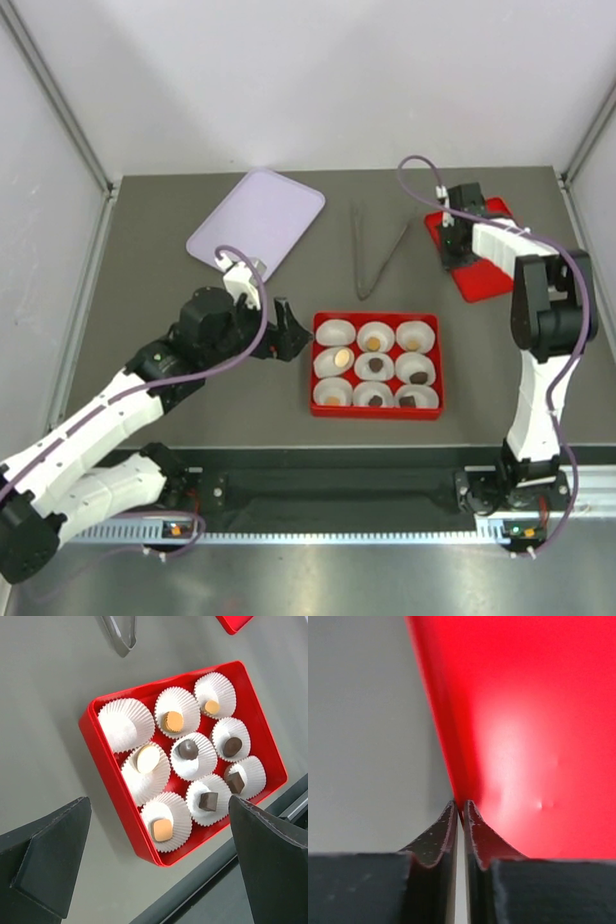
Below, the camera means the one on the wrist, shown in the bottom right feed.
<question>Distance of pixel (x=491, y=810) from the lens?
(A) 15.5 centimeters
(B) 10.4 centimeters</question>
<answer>(A) 15.5 centimeters</answer>
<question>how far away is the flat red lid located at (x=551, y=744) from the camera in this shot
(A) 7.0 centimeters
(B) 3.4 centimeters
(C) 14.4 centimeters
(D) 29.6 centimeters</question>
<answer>(C) 14.4 centimeters</answer>
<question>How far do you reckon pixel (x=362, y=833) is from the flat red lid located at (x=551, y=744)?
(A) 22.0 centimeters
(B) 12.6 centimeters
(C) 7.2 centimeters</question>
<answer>(B) 12.6 centimeters</answer>
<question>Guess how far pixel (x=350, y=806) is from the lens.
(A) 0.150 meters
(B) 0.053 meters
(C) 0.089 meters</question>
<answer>(A) 0.150 meters</answer>
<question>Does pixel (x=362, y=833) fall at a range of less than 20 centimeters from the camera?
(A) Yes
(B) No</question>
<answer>(A) Yes</answer>
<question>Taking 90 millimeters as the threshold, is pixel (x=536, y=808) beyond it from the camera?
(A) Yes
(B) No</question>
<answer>(A) Yes</answer>
